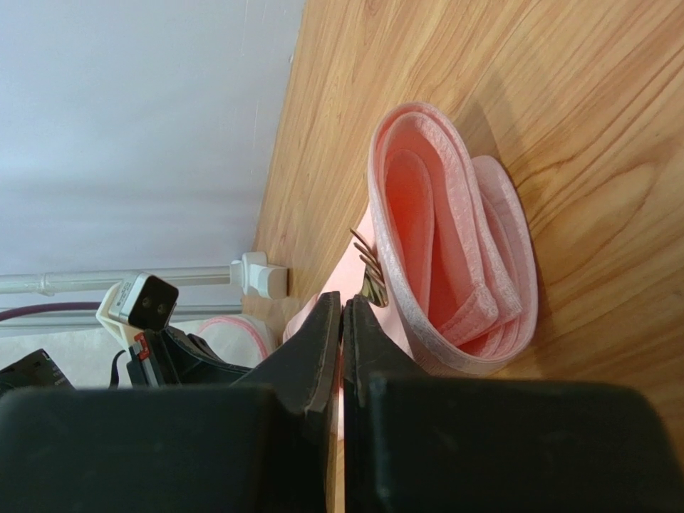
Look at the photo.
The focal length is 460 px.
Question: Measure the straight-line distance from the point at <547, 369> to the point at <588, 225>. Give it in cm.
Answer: About 3.9 cm

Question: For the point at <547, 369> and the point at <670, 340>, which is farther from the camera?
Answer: The point at <547, 369>

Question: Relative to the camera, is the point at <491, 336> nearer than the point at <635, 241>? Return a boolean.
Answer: False

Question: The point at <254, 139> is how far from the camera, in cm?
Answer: About 54.3 cm

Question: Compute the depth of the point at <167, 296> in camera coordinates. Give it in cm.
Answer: About 37.4 cm

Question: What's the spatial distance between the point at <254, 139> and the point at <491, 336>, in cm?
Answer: About 47.4 cm

